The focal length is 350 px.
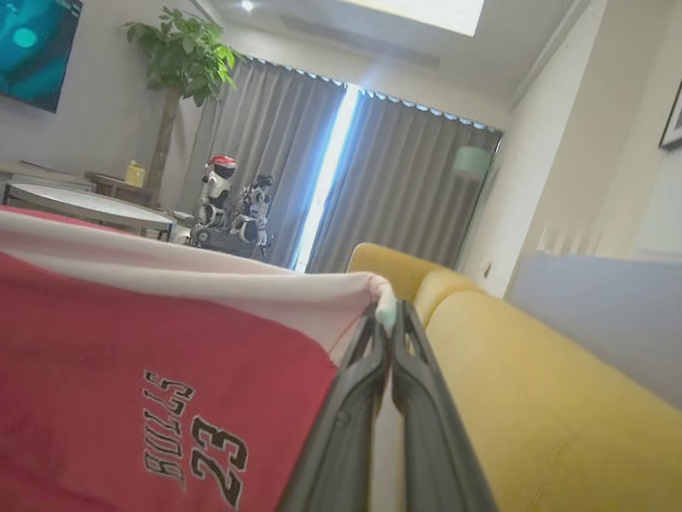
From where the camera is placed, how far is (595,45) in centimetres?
144.9

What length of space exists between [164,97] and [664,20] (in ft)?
11.775

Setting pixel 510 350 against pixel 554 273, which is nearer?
pixel 510 350

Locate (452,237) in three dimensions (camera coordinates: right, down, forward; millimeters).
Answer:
(1128, -186, 3447)

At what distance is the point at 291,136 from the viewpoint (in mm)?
3778

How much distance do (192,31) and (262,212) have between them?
1509 mm

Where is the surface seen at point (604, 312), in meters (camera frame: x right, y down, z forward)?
(0.625, 0.132, 0.750)

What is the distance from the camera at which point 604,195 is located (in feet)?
4.676

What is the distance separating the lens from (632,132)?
1384mm

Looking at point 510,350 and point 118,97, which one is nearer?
point 510,350

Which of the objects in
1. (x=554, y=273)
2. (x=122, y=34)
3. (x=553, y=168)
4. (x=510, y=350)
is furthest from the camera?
(x=122, y=34)

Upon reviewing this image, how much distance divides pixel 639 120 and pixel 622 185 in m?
0.305

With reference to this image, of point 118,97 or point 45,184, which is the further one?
point 118,97

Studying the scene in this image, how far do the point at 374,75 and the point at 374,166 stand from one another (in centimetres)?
86.2

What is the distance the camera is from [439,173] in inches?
137.29

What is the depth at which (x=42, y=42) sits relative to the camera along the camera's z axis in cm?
230.7

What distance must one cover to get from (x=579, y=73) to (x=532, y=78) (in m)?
1.300

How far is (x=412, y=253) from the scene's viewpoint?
3.525 metres

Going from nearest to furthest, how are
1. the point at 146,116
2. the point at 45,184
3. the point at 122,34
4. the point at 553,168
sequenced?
the point at 553,168 < the point at 45,184 < the point at 122,34 < the point at 146,116

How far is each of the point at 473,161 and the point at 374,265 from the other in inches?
48.80

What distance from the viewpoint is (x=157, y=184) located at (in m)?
3.261

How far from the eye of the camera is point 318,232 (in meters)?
3.717

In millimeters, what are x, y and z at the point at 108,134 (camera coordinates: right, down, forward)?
(-1797, -941, 2989)
